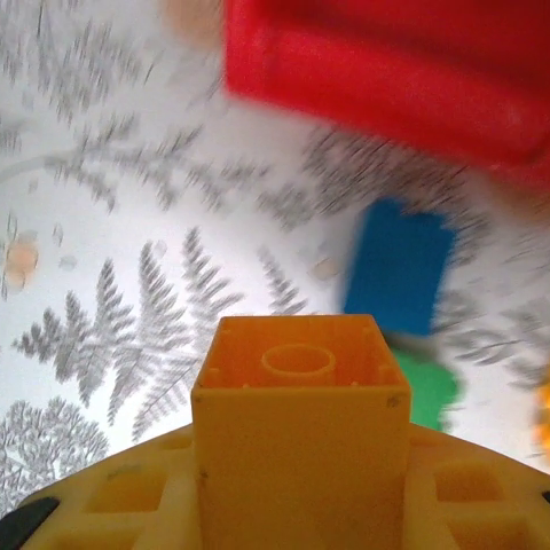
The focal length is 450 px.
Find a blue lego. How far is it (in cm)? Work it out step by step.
Pixel: (402, 251)
Edge pixels: (356, 256), (441, 278)
Size in the image = √((441 − 356)² + (278 − 256)²) = 88 px
Real size ≈ 3.0 cm
Depth = focal length × real size ÷ size in the image = 450 × 3.0 ÷ 88 = 15.3 cm
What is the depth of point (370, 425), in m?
0.061
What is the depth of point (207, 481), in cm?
6.3
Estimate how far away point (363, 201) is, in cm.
18.0
